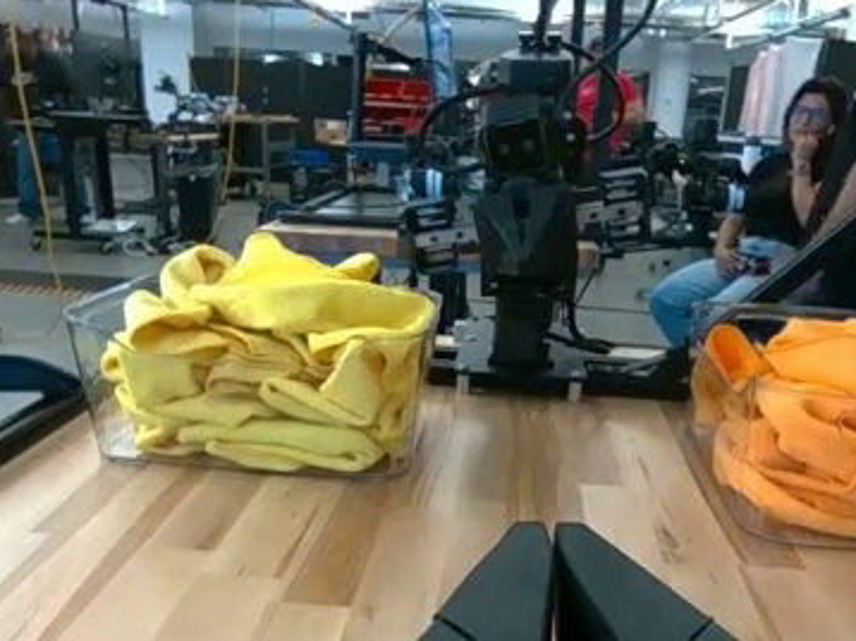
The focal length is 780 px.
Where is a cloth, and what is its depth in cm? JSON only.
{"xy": [845, 458], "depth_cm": 48.3}
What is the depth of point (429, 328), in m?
0.569
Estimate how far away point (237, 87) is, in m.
4.350
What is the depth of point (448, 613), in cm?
7.7
